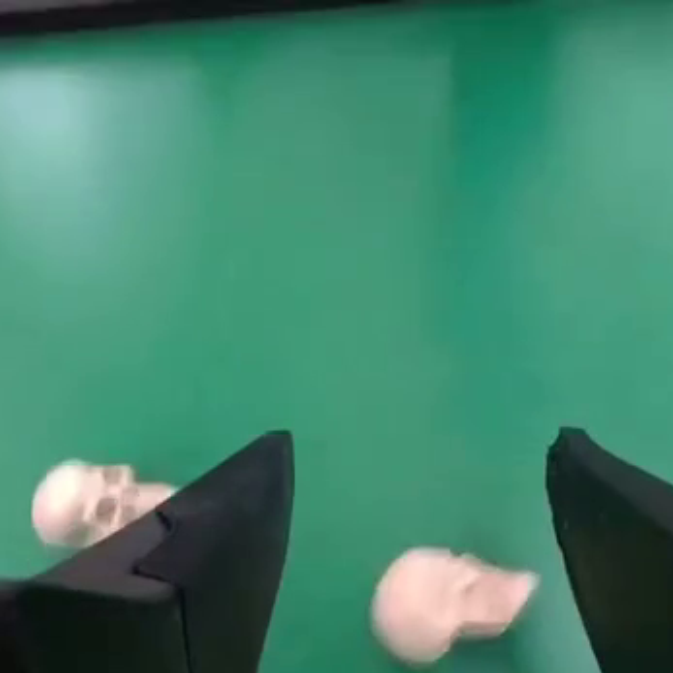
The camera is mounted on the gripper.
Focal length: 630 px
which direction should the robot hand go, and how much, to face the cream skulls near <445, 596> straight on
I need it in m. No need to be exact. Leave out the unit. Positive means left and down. [-0.01, +0.04]
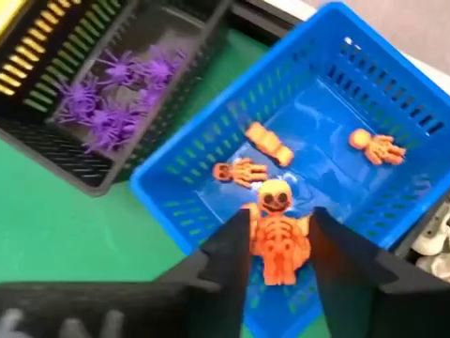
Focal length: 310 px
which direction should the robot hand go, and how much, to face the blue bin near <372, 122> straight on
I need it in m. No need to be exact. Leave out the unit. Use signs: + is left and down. [-0.07, -0.01]
